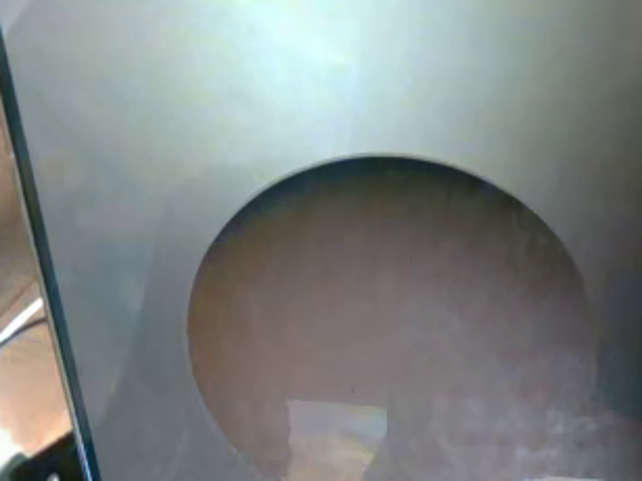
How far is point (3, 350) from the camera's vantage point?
70.9 centimetres

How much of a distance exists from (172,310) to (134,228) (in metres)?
0.01

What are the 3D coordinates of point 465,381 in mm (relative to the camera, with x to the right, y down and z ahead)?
(18, 17, 82)

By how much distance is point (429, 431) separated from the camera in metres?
0.08

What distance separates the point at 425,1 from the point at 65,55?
37 mm

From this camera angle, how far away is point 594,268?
0.243 ft

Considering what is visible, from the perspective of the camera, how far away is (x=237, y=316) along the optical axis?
3.27 inches

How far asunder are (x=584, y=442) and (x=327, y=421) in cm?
3.3

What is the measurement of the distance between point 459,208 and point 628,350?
27 mm

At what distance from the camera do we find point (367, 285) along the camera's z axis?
0.08 metres

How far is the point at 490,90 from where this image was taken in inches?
2.72

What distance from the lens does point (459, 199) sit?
0.07 meters

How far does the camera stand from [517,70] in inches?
2.67

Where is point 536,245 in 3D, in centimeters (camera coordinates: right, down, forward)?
(2.4, 0.1, 7.4)

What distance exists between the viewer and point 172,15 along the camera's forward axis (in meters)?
0.07

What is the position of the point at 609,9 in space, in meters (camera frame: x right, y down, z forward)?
(0.028, -0.023, 0.065)

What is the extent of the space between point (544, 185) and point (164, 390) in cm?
5.3

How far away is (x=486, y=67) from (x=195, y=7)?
3.0cm
